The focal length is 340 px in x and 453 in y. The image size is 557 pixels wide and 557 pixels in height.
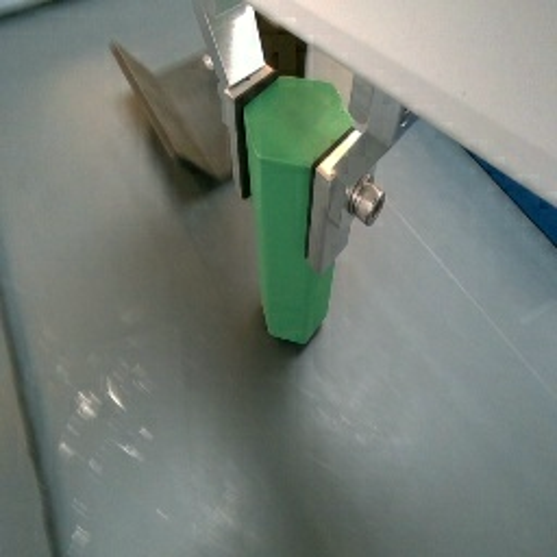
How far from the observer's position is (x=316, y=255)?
0.448 feet

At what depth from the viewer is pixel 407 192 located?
0.845 ft

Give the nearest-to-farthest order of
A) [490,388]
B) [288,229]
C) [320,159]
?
[320,159] < [288,229] < [490,388]

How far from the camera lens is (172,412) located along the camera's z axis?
0.607 feet

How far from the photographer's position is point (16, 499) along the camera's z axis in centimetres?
15.4

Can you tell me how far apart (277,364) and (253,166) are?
3.83 inches

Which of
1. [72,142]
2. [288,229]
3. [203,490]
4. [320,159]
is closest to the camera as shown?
[320,159]

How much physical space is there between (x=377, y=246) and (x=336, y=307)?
1.93 inches

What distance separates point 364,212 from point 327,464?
4.27 inches

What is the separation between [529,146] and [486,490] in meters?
0.162

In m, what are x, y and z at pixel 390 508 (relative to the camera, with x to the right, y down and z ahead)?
(0.059, 0.086, 0.167)

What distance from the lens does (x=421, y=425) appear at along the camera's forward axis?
7.26 inches

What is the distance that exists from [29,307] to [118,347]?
2.50 inches

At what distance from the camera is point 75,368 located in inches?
7.64

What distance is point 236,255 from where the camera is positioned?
23.0 centimetres

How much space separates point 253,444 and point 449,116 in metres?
0.150

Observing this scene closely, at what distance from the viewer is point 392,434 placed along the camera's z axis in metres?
0.182

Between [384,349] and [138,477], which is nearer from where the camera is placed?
[138,477]

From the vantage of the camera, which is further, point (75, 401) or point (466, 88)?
point (75, 401)

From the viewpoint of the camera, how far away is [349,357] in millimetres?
200

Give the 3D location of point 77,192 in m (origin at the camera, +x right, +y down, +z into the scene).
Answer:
(-0.145, -0.048, 0.251)

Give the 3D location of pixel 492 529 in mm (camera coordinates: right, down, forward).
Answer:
(107, 92, 164)

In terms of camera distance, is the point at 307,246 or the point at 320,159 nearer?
the point at 320,159
